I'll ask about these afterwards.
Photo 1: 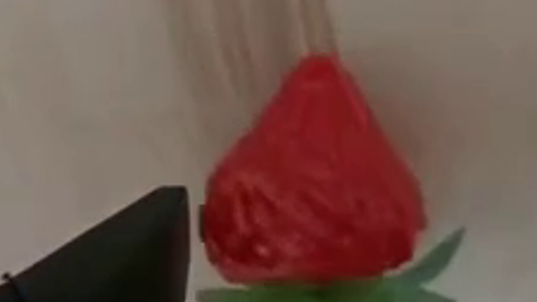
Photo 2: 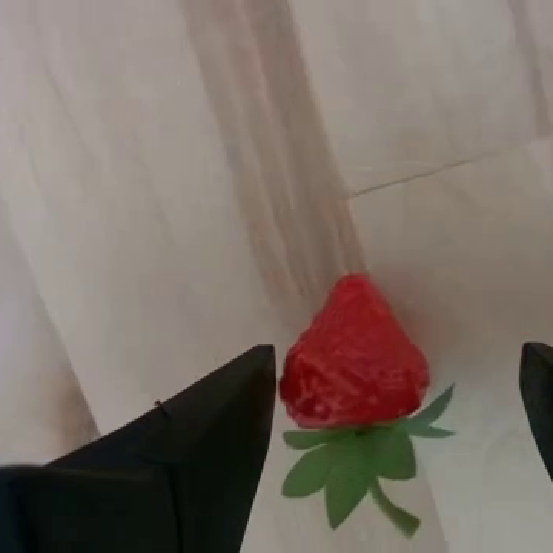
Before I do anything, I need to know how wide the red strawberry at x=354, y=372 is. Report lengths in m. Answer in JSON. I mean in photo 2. {"value_m": 0.03}
